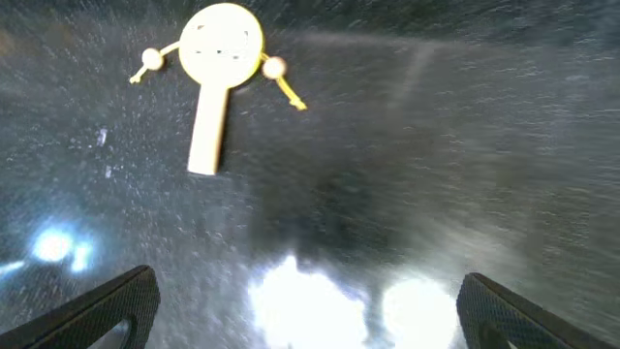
What up/down adjustment of the end effector, in its own frame, centers it on the small yellow rattle drum toy at (215,72)? Give it in millimetres. Tell me briefly.
I'd say 40 mm up.
From the wrist camera, does the small yellow rattle drum toy at (215,72) show up left or right of the gripper? Tell me briefly.
The answer is left.
How far forward until the jaws are level with the small yellow rattle drum toy at (215,72)? Give it in millimetres. Tell me briefly.
Estimated 118 mm.
